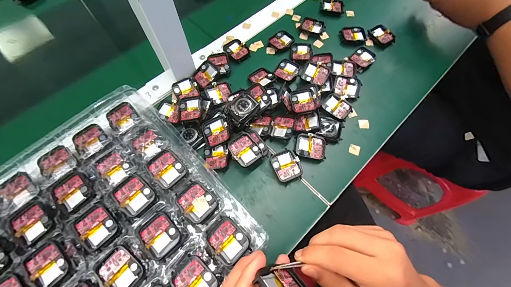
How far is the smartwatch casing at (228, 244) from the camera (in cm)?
24.5
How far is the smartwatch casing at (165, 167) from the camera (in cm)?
27.8
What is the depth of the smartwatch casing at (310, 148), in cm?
33.5
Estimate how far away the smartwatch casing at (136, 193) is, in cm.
26.5
